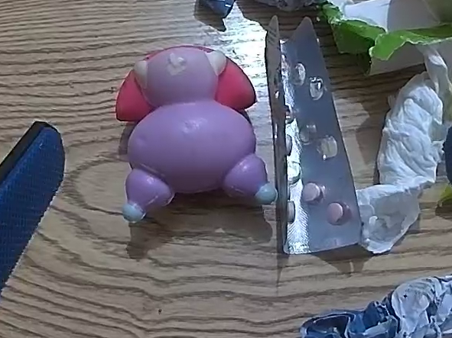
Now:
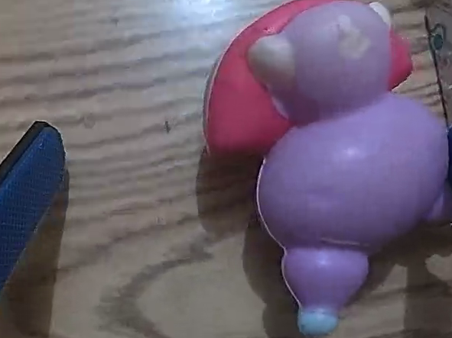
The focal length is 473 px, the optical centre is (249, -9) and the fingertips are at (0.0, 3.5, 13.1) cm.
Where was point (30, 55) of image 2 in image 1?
[50, 50]
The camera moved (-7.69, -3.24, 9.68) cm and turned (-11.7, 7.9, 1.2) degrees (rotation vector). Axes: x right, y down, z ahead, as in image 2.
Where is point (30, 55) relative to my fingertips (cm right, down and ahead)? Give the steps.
In image 1: (50, 50)
Lens distortion: noticeable, but triangulation still works here
Without the rotation = (50, 50) rotated by (11.7, -7.9, -1.2) degrees = (-30, -41)
Disparity in y = -41 - 55 = -96 px
Pixels from centre = -41 - (-9) = -32 px
Depth = (focal length · move down - pixels from centre · move ahead) / disparity = (473 · (-3.24) - (-32) · 9.68) / (-96) = (-1532.52 - (-309.76)) / (-96) = -1222.76 / (-96) = 12.7 cm
Right of the camera ≈ -6.4 cm
Down from the camera ≈ 1.9 cm
From the fingertips = (right, down, depth) - fingertips = (-6.4, 1.9, 12.7) - (0.0, 3.5, 13.1) = (-6.4, -1.6, -0.4) cm
If I closed now, would that point be between the fingertips? no
